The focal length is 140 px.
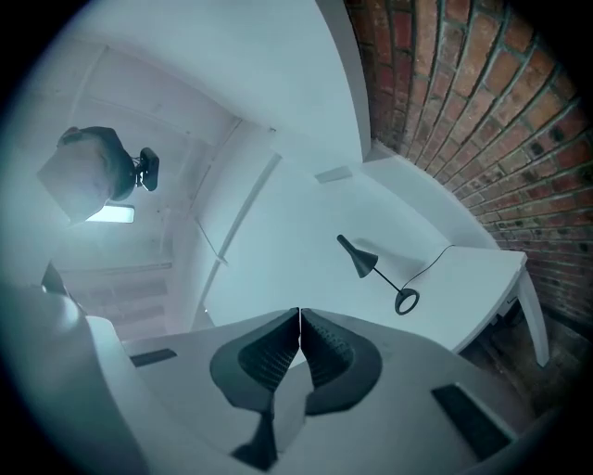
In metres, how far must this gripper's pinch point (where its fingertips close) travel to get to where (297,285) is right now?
0.924

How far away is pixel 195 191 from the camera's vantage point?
5.095ft

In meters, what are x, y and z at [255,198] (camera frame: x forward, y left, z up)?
(1.179, 0.414, 0.361)

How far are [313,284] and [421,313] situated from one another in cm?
64.8

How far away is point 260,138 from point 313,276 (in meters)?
1.264

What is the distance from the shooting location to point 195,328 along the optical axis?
1.809 meters

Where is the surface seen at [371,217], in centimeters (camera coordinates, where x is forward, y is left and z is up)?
(77.7, -40.8, 12.7)

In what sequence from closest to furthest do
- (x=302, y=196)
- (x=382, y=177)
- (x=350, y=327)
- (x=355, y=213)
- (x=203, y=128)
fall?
(x=350, y=327) → (x=382, y=177) → (x=355, y=213) → (x=302, y=196) → (x=203, y=128)

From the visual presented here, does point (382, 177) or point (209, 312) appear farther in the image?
point (209, 312)

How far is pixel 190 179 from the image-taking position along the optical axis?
1415mm

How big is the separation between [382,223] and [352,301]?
0.510 m

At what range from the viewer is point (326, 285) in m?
0.893

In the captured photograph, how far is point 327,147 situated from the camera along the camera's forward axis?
0.743 metres

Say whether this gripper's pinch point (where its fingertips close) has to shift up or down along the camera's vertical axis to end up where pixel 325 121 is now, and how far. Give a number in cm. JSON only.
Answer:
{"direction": "up", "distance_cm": 57.8}

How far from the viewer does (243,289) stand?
1.244 metres

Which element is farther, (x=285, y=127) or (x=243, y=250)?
(x=243, y=250)

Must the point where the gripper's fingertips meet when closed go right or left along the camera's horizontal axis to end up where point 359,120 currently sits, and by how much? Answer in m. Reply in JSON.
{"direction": "right", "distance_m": 0.215}

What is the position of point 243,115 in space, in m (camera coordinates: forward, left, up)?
(1.073, 0.588, 1.234)

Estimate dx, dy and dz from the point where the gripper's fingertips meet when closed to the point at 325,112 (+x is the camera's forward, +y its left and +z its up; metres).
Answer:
(0.343, -0.102, 0.562)

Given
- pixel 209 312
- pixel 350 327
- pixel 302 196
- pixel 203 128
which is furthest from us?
pixel 209 312

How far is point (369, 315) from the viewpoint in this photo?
765 millimetres

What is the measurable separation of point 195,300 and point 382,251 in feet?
7.652

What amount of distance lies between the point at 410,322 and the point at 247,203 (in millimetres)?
1362

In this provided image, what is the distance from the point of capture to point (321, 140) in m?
0.737

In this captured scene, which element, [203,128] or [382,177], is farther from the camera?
[203,128]

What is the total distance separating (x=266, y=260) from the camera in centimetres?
111.6

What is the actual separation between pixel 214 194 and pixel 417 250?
187.3 centimetres
